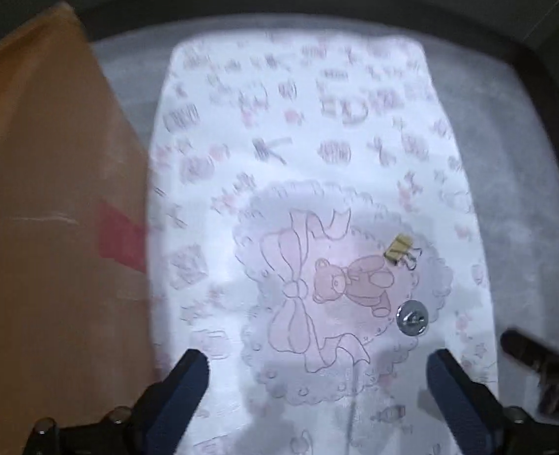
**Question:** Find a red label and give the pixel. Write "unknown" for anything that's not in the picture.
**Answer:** (120, 239)

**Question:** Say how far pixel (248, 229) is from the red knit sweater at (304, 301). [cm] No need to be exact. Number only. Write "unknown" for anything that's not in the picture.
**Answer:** unknown

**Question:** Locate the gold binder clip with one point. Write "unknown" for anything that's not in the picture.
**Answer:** (402, 249)

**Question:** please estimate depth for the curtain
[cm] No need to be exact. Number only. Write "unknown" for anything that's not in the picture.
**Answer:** unknown

